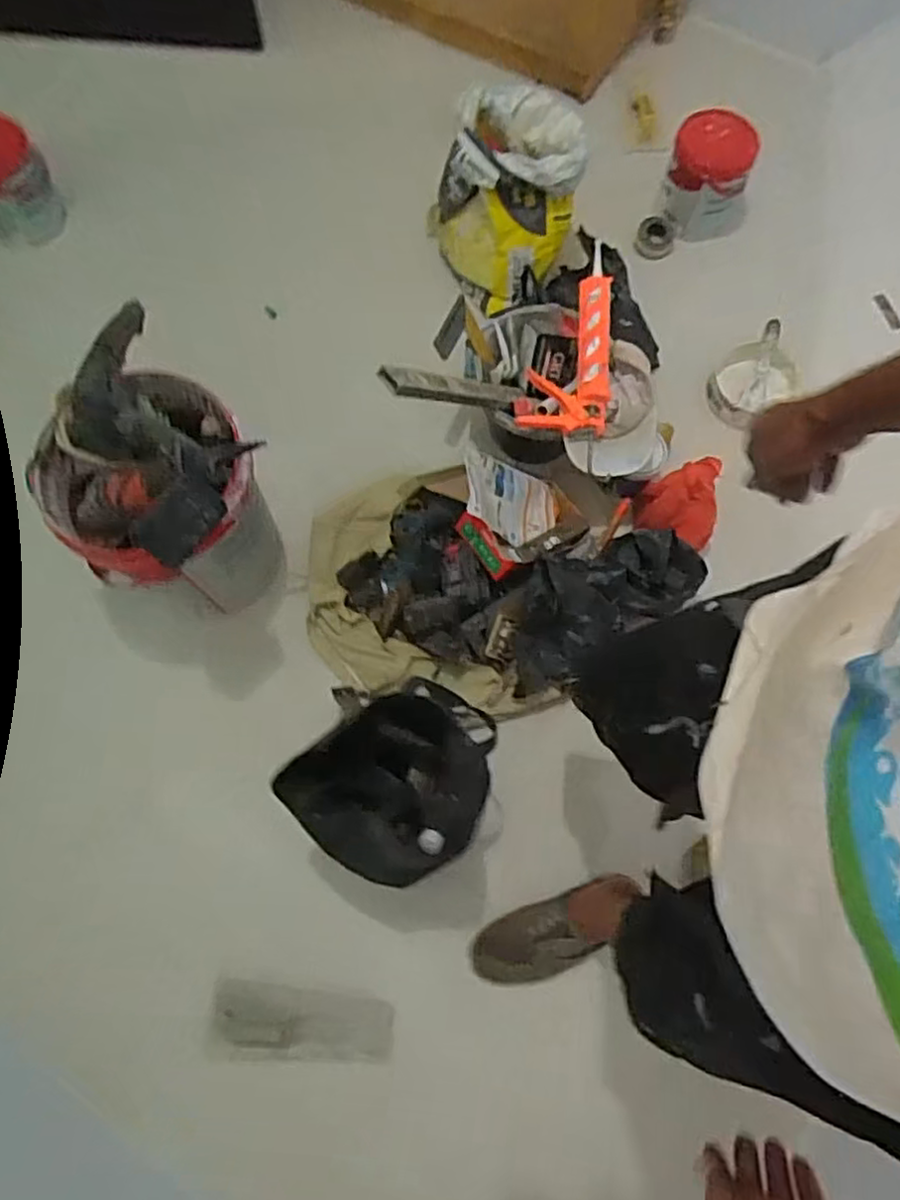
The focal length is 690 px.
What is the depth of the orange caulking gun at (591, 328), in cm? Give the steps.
Edges: (598, 241), (560, 434)
Actual size ≈ 36.3 cm
Size in pixels = √((598 - 560)² + (434 - 241)²) = 197 px
Distance = focal length · actual size / size in pixels = 690 · 36.3 / 197 = 127.1 cm
